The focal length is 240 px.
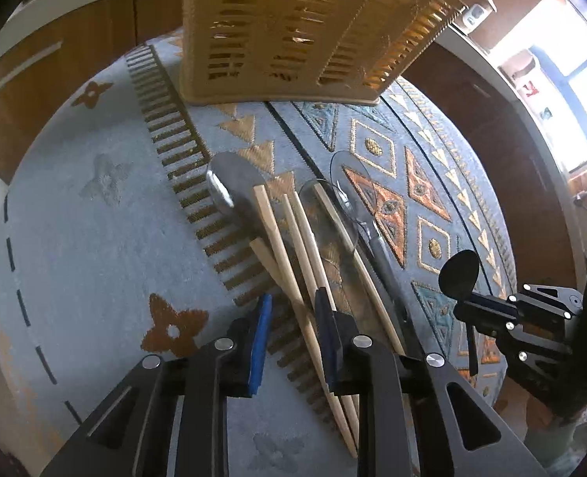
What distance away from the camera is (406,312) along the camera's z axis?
15.5cm

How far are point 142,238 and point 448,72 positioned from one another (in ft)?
2.092

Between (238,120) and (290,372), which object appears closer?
(290,372)

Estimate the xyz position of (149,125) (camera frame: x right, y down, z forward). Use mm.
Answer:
(-99, -77, 131)

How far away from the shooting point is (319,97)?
0.176 metres

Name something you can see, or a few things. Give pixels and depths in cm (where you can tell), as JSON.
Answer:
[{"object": "metal spoon", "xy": [224, 179], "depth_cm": 13.4}, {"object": "clear plastic spoon", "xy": [349, 183]}, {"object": "patterned cloth", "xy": [99, 222], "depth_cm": 10.8}]

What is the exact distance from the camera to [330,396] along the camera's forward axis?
12.3 cm

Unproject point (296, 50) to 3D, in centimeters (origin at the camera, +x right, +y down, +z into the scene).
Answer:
(0.2, -12.3, 12.3)

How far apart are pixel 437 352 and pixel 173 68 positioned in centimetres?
32.4

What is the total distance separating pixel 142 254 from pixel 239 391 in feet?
0.298

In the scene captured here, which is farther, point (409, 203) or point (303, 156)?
point (409, 203)

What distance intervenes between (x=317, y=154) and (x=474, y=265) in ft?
0.456

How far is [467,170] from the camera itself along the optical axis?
23.7 centimetres

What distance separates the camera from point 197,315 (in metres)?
0.115

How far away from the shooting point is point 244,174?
14.1 cm

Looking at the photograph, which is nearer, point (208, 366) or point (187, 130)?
point (208, 366)

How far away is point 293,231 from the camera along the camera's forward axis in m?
0.137

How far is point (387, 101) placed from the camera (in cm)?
21.4
